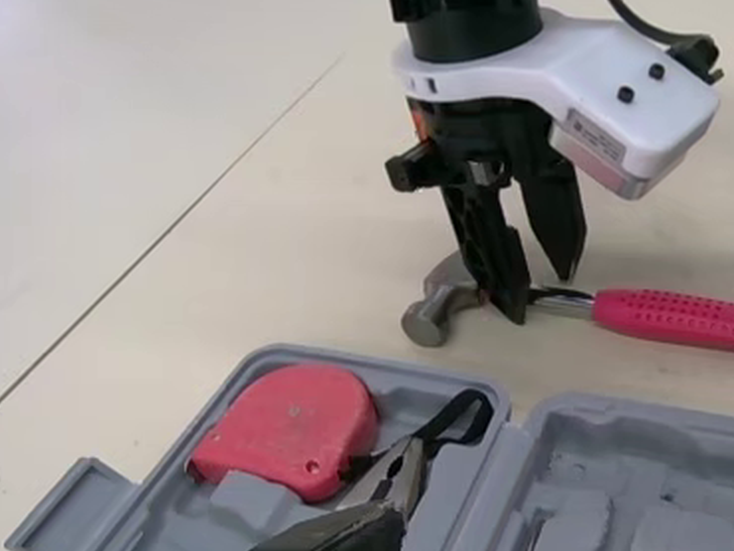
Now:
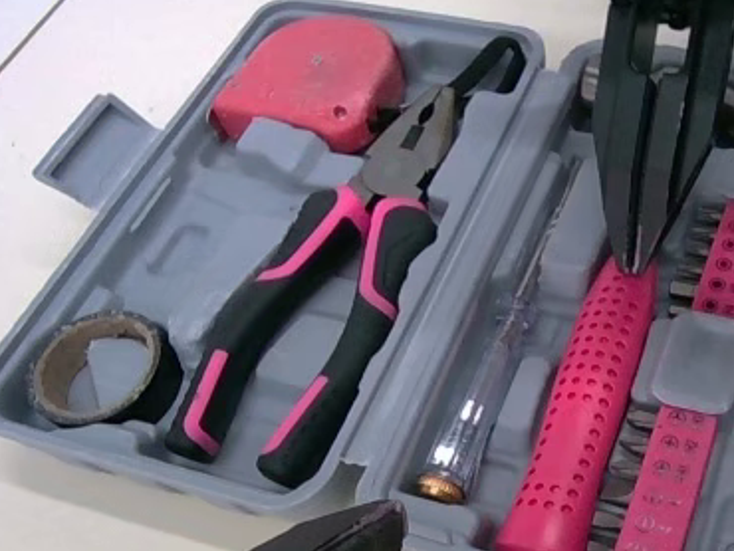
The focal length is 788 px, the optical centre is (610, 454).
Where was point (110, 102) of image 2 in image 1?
[91, 464]
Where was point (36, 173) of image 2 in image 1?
[8, 544]
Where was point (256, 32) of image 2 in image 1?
[241, 379]
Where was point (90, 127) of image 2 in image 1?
[67, 493]
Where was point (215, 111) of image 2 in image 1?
[193, 461]
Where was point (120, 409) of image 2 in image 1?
out of view
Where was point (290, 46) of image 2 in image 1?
[271, 395]
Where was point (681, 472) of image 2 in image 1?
out of view
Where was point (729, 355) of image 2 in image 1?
out of view
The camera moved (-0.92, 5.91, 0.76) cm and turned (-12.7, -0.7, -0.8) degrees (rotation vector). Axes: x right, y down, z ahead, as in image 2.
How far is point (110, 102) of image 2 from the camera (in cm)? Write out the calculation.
In image 1: (91, 464)
Lens distortion: too large to triangulate
Depth by eye ~ 25.5 cm
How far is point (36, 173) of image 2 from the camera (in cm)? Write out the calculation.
In image 1: (8, 544)
Lens distortion: too large to triangulate
Depth by eye ~ 24.2 cm
